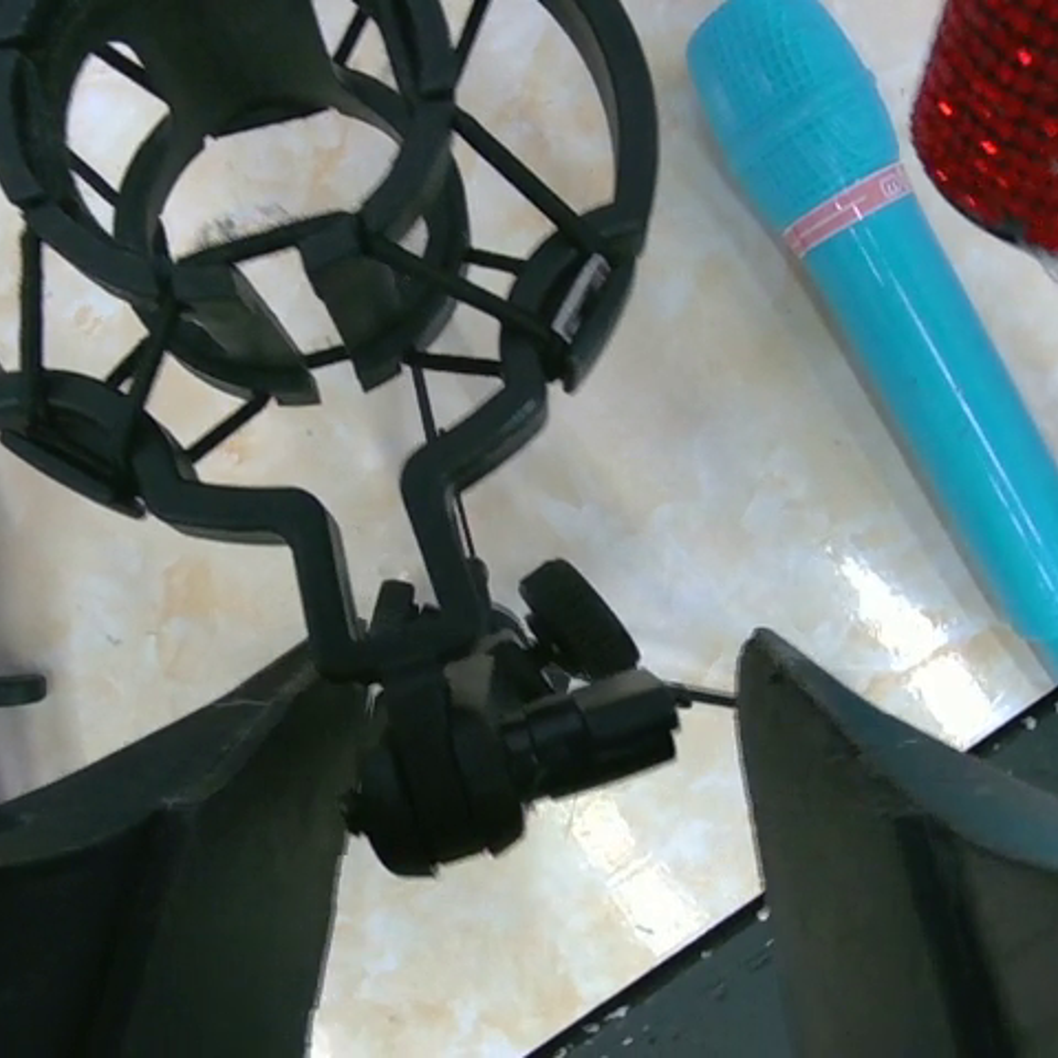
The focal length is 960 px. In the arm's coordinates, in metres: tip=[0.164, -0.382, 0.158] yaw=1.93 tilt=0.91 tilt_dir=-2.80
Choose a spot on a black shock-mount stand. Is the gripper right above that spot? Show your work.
Black shock-mount stand: pixel (477, 730)
Where the gripper would land: (544, 652)
Offset right in the image ≈ -0.008 m
Offset up in the image ≈ -0.004 m
Image right, in the arm's axes = (cos(yaw), sin(yaw)) = (cos(1.93), sin(1.93)) = (-0.352, 0.936)
Image up, in the arm's axes = (-sin(yaw), cos(yaw)) = (-0.936, -0.352)
Move = offset right × image right + offset up × image up = -0.008 × (-0.352, 0.936) + (-0.004) × (-0.936, -0.352) = (0.007, -0.006) m
Goal = tip + move = (0.164, -0.382) + (0.007, -0.006) = (0.171, -0.388) m
Distance to move = √(0.007² + (-0.006)²) = 0.009 m
Lined up (within 0.02 m)? 0.009 < 0.02, so yes
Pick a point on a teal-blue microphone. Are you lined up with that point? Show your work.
Teal-blue microphone: pixel (918, 355)
Where the gripper would land: (544, 652)
Offset right in the image ≈ 0.108 m
Offset up in the image ≈ 0.074 m
Image right, in the arm's axes = (cos(yaw), sin(yaw)) = (cos(1.93), sin(1.93)) = (-0.352, 0.936)
Image up, in the arm's axes = (-sin(yaw), cos(yaw)) = (-0.936, -0.352)
Move = offset right × image right + offset up × image up = 0.108 × (-0.352, 0.936) + 0.074 × (-0.936, -0.352) = (-0.107, 0.075) m
Goal = tip + move = (0.164, -0.382) + (-0.107, 0.075) = (0.057, -0.307) m
Distance to move = √((-0.107)² + 0.075²) = 0.131 m
Lined up (within 0.02 m)? 0.131 ≥ 0.02, so no
